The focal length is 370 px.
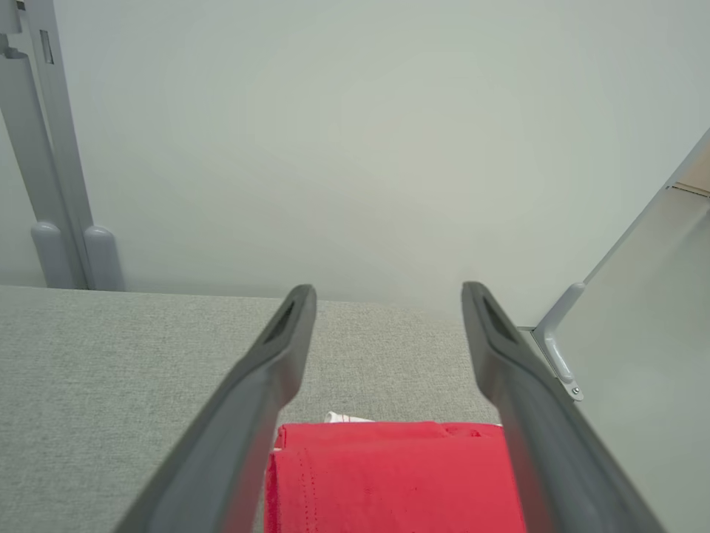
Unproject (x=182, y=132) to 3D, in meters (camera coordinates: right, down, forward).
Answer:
(-0.231, -0.180, 0.494)

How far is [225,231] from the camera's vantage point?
60.2cm

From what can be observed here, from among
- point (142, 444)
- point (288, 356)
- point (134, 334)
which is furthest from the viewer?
point (134, 334)

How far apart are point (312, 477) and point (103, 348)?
0.673 ft

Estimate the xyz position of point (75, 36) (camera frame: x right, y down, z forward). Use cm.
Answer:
(-31.6, -26.0, 41.0)

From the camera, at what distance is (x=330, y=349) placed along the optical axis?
342 millimetres

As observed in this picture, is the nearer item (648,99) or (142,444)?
(142,444)

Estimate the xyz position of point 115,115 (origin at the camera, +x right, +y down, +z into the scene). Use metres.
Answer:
(-0.305, -0.193, 0.469)

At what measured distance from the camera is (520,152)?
0.59 metres

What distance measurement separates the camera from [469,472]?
0.21m

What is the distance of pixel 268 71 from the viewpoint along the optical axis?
0.46m

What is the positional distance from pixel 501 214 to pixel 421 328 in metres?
0.38

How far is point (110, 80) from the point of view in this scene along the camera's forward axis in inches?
17.45

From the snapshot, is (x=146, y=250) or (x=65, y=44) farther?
(x=146, y=250)

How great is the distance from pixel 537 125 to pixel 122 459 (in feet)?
2.15

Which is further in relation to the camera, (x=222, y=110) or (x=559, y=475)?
(x=222, y=110)

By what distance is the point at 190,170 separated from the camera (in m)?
0.53

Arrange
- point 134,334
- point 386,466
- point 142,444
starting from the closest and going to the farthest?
point 386,466, point 142,444, point 134,334

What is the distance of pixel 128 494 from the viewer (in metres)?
0.21

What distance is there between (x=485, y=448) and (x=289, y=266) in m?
0.49

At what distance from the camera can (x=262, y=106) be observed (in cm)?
48.9

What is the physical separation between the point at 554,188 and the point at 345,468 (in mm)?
646

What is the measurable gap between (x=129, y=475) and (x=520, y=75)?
0.63 m
